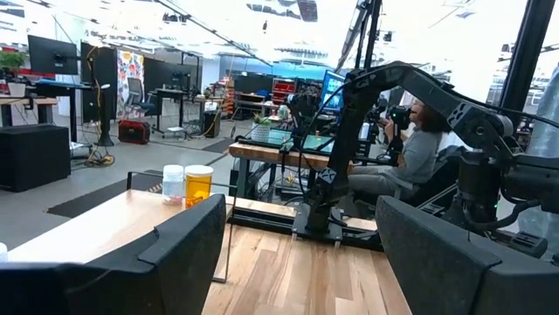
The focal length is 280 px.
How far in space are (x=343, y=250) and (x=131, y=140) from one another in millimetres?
5333

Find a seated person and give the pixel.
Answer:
(419,143)

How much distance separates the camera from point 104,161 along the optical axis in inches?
151.36

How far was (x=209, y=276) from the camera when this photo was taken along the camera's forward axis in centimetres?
8.8

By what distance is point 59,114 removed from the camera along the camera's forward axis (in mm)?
3965

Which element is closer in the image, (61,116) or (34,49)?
(34,49)

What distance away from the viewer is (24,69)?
3454mm

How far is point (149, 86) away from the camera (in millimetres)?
5534

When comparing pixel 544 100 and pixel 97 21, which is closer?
pixel 544 100

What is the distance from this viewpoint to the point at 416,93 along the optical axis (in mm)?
570

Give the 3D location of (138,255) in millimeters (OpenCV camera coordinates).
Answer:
(-31, 21, 61)

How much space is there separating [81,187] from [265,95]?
3.41m

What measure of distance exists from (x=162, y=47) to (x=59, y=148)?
10.123 feet

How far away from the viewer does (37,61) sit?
11.101 feet

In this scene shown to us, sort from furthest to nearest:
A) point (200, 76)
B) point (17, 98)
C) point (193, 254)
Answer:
point (200, 76) > point (17, 98) > point (193, 254)

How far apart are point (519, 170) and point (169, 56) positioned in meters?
6.08

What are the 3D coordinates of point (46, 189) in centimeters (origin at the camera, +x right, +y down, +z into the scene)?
(-245.6, 31.2, 292.6)

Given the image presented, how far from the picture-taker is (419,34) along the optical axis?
15.248 ft
